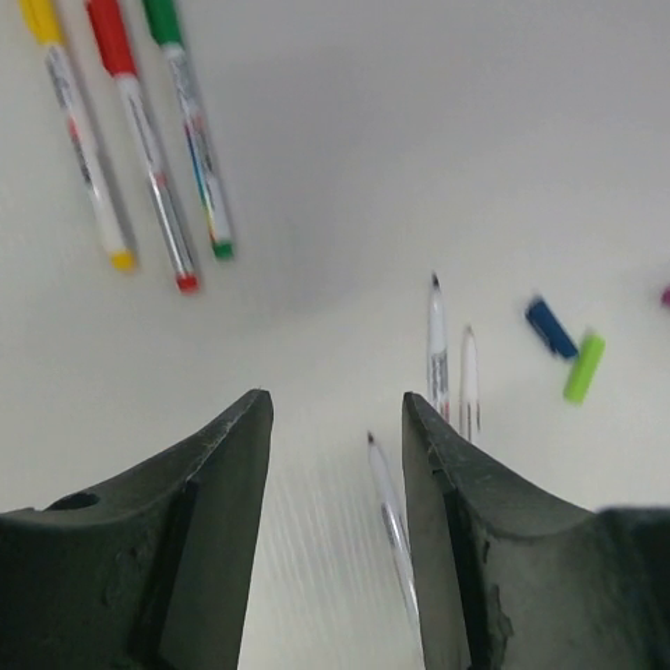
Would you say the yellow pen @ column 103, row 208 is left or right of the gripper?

Left

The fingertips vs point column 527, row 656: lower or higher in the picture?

Higher

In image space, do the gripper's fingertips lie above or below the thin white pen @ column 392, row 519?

Above

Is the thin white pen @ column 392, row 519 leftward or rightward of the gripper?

Right

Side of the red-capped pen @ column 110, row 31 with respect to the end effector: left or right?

Left

